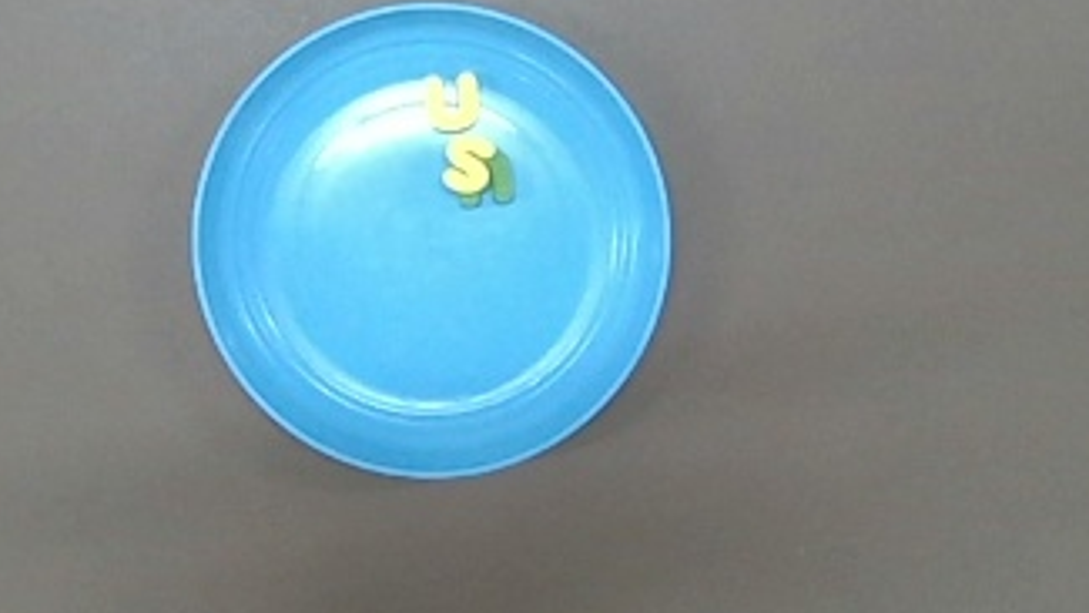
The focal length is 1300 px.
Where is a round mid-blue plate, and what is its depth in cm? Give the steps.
Location: (433, 249)
Opposite edges: (264, 73), (598, 407)
Apparent size = sqrt((598 - 264)^2 + (407 - 73)^2) = 472 px
True size ≈ 19.6 cm
Distance from the camera = focal length * true size / apparent size = 1300 * 19.6 / 472 = 54.0 cm
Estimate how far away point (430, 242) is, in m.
0.56
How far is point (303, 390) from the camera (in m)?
0.55
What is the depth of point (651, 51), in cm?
55.7
